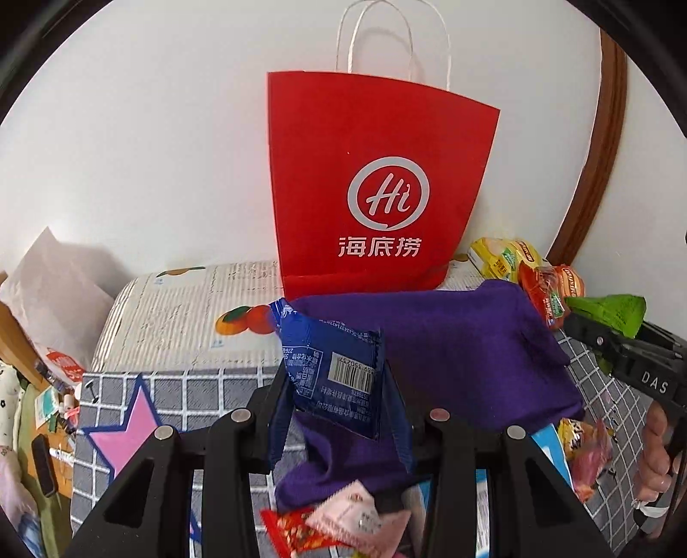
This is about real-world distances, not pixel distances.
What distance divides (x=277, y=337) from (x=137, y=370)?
0.18 metres

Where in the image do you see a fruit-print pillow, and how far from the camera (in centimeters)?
(193,309), 31.9 centimeters

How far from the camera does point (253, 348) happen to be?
287mm

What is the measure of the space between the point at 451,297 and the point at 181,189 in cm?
39.2

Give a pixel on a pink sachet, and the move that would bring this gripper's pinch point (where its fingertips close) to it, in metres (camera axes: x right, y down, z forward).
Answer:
(356,515), offset (0.013, 0.127, 0.017)

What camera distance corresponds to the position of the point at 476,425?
0.23 m

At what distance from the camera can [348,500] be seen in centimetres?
15.5

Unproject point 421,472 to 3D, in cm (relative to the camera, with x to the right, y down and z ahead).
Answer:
(2.4, 5.1, 6.2)

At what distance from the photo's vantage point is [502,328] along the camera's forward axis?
1.052 feet

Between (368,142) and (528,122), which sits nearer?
(368,142)

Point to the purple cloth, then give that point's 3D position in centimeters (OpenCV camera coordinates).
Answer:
(451, 343), at (13.9, 5.6, 30.2)

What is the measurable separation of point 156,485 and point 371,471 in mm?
203

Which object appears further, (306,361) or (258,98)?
(258,98)

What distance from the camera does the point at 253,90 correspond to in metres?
0.23

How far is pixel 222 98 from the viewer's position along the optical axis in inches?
8.81

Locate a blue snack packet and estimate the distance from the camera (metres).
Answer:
[332, 368], 0.100 metres

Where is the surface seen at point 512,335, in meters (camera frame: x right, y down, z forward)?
(0.245, 0.052, 0.313)

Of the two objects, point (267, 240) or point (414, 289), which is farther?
point (267, 240)

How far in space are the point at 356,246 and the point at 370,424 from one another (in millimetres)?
216

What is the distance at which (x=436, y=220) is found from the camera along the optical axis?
0.27 meters

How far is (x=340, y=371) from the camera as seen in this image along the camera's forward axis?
0.10m
